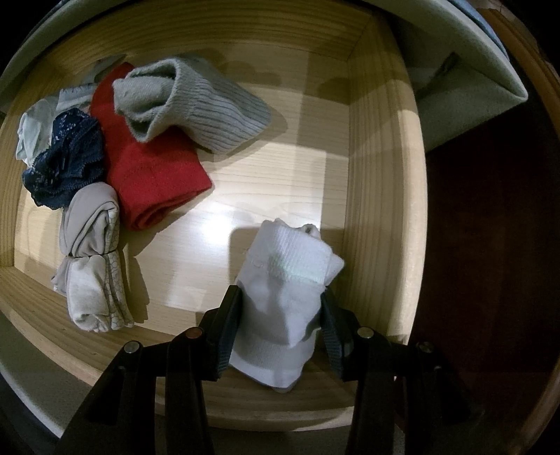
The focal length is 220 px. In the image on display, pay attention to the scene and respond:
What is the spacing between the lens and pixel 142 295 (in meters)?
0.153

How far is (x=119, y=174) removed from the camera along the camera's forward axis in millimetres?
123

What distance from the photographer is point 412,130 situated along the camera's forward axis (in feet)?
0.284

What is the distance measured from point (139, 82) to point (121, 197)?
0.269 ft

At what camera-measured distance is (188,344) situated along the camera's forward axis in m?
0.067

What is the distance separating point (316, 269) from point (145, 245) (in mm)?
139

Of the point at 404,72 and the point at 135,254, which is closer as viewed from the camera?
the point at 404,72

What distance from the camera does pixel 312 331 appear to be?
10.3 cm

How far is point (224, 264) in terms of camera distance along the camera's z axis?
155 millimetres

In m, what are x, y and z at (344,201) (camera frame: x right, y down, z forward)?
(0.051, -0.026, 0.158)

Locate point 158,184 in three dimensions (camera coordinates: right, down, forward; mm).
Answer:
(-81, -34, 126)

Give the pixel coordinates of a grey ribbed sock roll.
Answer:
(199, 104)

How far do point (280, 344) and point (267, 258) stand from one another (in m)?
0.045

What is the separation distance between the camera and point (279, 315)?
0.097m

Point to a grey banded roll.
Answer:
(91, 252)

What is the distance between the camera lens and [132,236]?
0.152 m

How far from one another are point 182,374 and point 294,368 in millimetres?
68

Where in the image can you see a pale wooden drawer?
(381, 174)

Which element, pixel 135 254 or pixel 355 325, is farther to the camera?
pixel 135 254

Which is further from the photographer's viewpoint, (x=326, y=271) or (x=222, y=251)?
(x=222, y=251)
